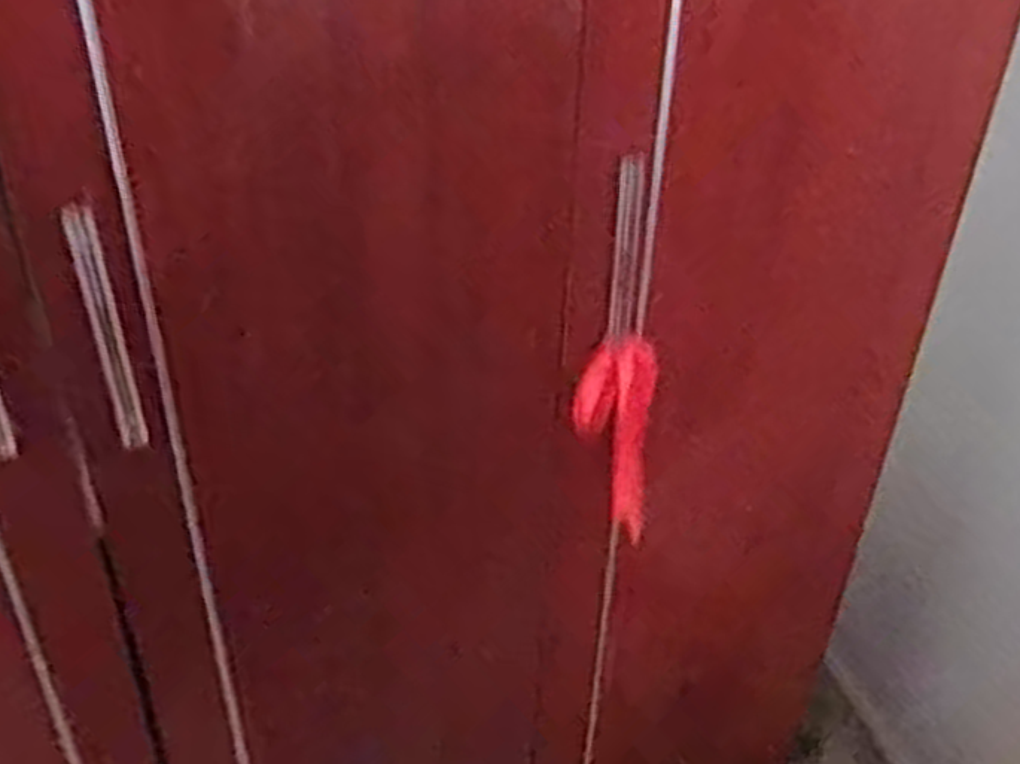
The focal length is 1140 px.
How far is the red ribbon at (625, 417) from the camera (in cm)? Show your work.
Edge pixels: (645, 338), (628, 540)
Real size ≈ 15.1 cm
Size in pixels = √((645 - 628)² + (540 - 338)²) = 203 px
Depth = focal length · real size / size in pixels = 1140 · 15.1 / 203 = 84.8 cm
